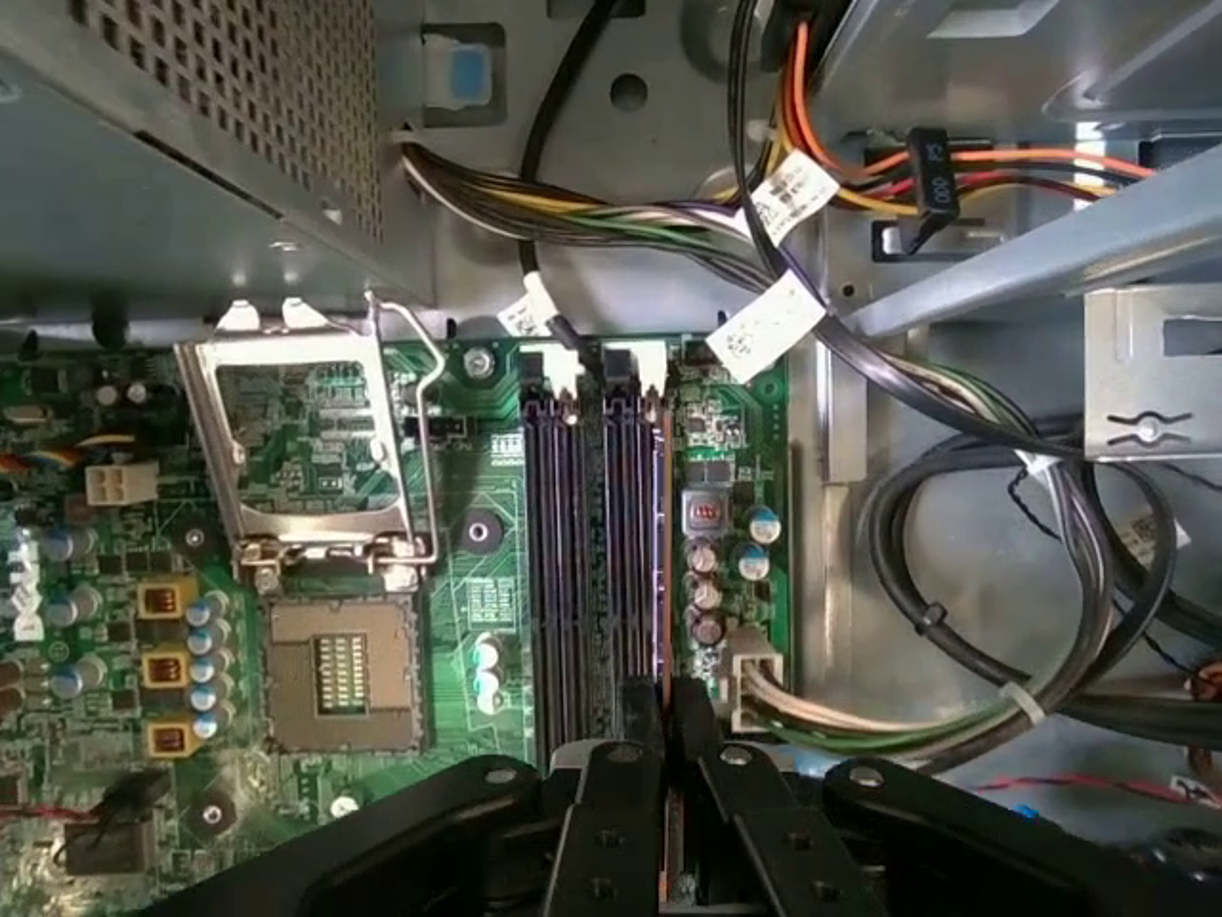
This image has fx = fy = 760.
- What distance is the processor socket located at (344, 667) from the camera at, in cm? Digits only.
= 19.8
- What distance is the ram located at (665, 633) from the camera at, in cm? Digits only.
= 18.8
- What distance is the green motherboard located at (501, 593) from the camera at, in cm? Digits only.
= 19.7
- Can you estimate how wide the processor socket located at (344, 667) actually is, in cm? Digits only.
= 3.9
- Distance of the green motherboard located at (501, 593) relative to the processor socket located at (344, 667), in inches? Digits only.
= 1.8
